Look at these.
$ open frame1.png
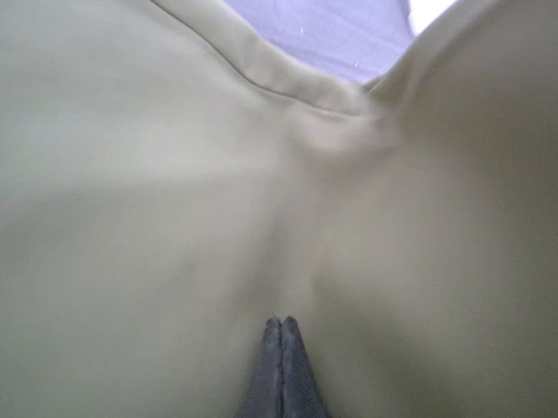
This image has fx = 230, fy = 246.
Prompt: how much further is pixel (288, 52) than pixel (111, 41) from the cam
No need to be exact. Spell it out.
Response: Five centimetres.

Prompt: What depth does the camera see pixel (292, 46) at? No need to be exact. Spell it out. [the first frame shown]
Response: Fourteen centimetres.

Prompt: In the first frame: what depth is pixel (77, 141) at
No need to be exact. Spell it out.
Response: Eight centimetres.

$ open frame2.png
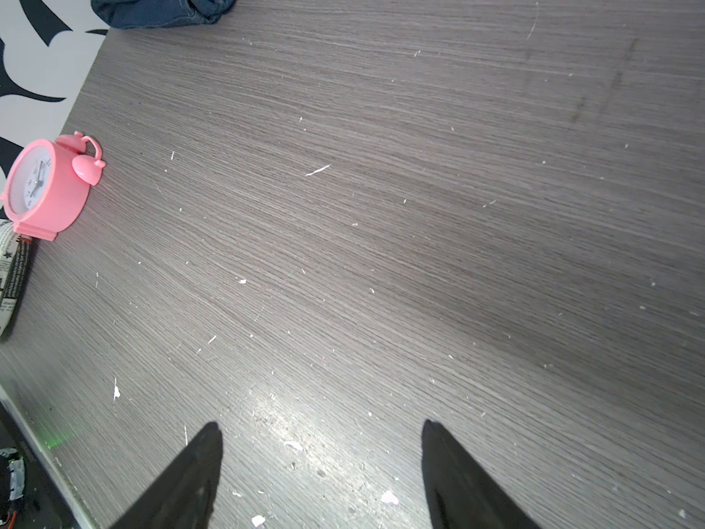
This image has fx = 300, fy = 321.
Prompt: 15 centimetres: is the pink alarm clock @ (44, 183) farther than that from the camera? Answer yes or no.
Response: Yes.

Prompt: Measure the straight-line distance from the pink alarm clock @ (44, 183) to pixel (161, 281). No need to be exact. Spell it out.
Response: Twenty-one centimetres.

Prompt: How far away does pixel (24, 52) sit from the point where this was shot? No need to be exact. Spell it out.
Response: Thirty-eight centimetres.

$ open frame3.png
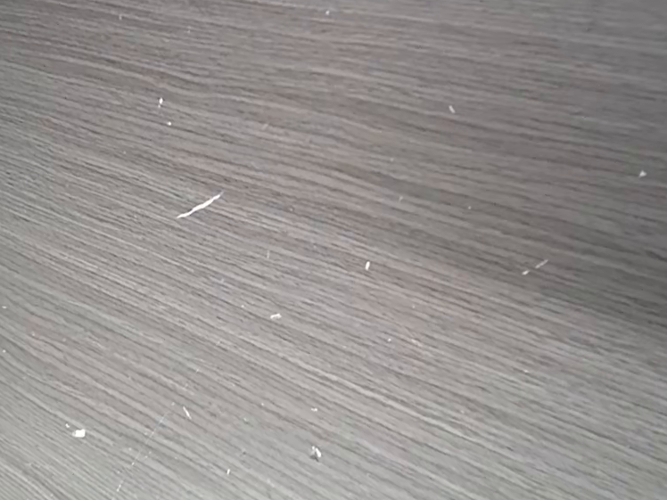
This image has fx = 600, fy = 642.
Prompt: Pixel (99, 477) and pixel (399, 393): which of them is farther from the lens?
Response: Pixel (99, 477).

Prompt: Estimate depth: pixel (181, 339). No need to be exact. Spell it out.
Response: Twenty-six centimetres.

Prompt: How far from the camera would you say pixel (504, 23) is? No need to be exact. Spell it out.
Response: Twenty-four centimetres.

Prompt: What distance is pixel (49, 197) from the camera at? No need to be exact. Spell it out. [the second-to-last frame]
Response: Thirty-two centimetres.

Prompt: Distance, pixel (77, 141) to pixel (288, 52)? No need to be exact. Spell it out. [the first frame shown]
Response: Twelve centimetres.

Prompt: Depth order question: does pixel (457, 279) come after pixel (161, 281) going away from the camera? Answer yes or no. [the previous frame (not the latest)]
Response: No.

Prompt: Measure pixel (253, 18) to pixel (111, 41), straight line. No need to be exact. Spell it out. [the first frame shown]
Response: Seven centimetres.

